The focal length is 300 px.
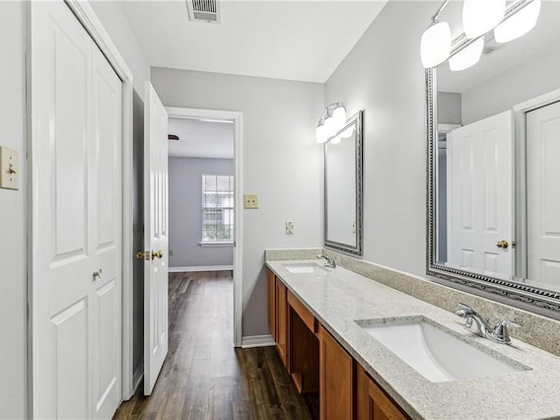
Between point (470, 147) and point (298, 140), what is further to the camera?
point (298, 140)

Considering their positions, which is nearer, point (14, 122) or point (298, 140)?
point (14, 122)

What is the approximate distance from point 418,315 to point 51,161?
1539 mm

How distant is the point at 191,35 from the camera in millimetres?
2144

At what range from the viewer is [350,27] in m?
2.08

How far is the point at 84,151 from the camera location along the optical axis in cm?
135

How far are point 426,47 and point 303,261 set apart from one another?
1.87 metres

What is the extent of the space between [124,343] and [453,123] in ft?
7.16

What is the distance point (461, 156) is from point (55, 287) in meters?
1.69

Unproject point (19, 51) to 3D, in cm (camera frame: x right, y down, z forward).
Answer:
(-79, -48, 90)

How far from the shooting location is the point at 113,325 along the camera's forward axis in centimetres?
174

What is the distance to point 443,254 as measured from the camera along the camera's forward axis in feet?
4.64

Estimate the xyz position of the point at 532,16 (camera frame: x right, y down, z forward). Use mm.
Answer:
(836, -641, 1024)

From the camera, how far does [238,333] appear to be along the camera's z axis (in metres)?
2.72

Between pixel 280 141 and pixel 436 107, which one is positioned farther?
pixel 280 141

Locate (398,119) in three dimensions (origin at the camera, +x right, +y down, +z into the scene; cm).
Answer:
(68, -52, 176)

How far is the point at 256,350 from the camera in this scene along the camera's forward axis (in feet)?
8.79

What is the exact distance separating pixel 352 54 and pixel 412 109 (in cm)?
97

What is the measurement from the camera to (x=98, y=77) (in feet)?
4.90

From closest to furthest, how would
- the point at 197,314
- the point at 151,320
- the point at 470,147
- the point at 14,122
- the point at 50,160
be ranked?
the point at 14,122, the point at 50,160, the point at 470,147, the point at 151,320, the point at 197,314

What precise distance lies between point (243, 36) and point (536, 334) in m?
2.27

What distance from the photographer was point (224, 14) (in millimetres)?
1901

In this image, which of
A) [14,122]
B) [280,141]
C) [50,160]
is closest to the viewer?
[14,122]
